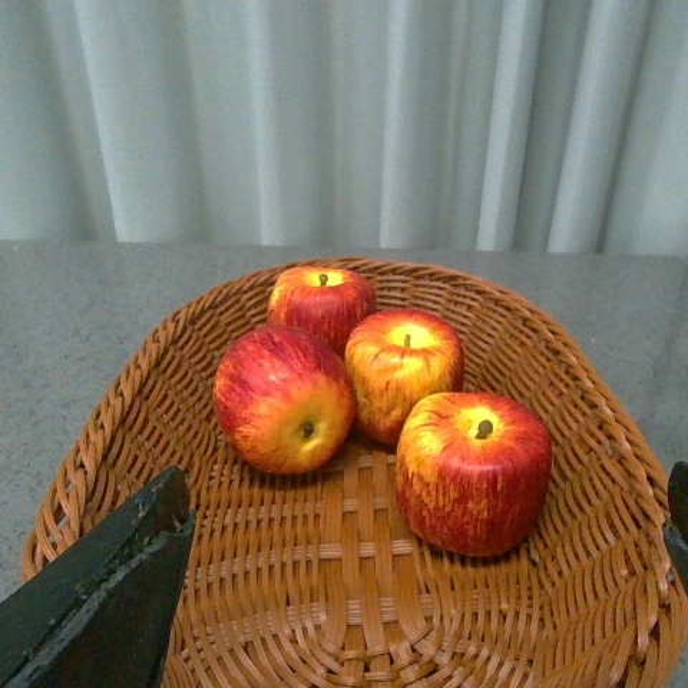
What's the apples's width in mm? Tell me briefly.
=> Measured across, the apples comes to 65 mm.
How far from the camera would you say the apples is in mm? Tell me briefly.
=> The camera is separated from the apples by 231 mm.
Work out how far the apple basket located at x=367, y=604 is from the apples located at x=475, y=465. I need it in mm. Use a full sentence.
=> The apples lie at a distance from the apple basket of about 75 mm.
